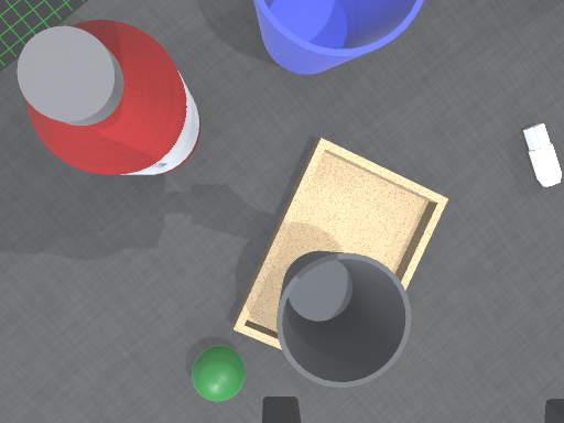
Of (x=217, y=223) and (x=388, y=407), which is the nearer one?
(x=217, y=223)

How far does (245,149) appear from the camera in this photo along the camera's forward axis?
0.317 m

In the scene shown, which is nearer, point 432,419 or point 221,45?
point 221,45

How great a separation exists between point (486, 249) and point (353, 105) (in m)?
0.139

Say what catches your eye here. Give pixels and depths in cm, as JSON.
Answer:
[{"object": "plug", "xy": [542, 155], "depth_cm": 32.6}, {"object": "ball", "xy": [218, 372], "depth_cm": 29.3}, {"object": "tray", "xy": [340, 221], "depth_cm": 32.4}, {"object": "cup", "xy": [342, 317], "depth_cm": 31.9}, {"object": "bottle", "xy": [99, 90], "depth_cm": 15.4}]

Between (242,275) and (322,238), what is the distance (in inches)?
2.33

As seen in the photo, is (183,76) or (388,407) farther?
(388,407)

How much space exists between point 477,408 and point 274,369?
15.2cm

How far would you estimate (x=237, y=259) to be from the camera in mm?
322

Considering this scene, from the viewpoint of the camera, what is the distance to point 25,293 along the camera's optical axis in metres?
0.310

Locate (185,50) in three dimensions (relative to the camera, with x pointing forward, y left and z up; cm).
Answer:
(30.8, 6.2, 10.4)

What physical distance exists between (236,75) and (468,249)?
20.0 cm

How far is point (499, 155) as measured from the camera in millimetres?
335

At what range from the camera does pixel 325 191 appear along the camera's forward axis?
1.055ft

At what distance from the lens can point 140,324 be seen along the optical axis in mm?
319

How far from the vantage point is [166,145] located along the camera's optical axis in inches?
8.05

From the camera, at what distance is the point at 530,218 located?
0.341m

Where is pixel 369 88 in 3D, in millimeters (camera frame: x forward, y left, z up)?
(322, -59, 83)
